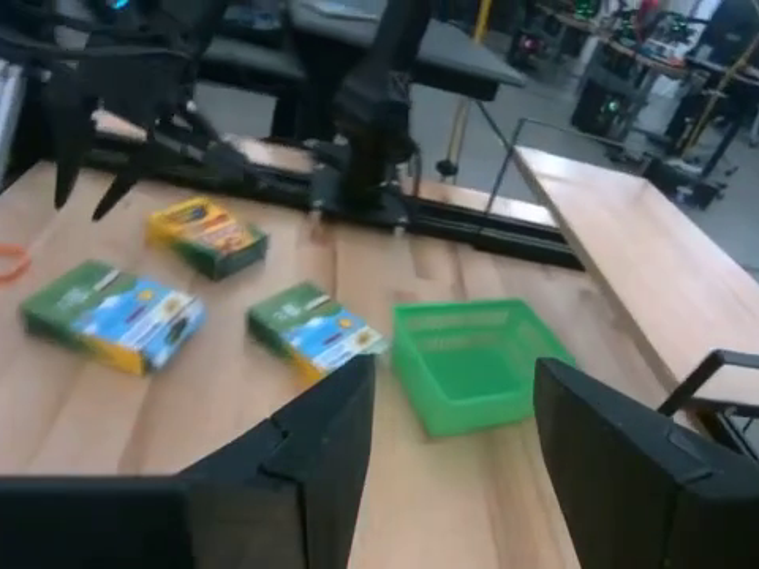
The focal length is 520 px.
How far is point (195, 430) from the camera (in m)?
0.36
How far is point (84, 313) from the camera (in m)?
0.38
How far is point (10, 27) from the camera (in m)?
0.32
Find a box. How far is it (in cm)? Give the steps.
Location: (113, 315)
Endpoints: (42, 289), (183, 342)
Apparent size = sqrt((183 - 42)^2 + (342 - 289)^2) = 151 px
Actual size: about 11.1 cm
Depth = focal length * actual size / apparent size = 520 * 11.1 / 151 = 38.2 cm
